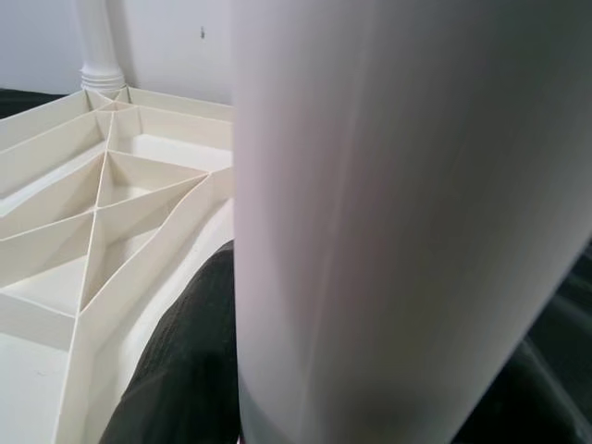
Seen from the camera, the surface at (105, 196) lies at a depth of 28 cm.
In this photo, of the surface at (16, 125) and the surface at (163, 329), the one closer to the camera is the surface at (163, 329).
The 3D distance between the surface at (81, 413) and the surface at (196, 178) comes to 18 cm.
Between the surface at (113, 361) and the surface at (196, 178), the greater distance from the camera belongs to the surface at (196, 178).
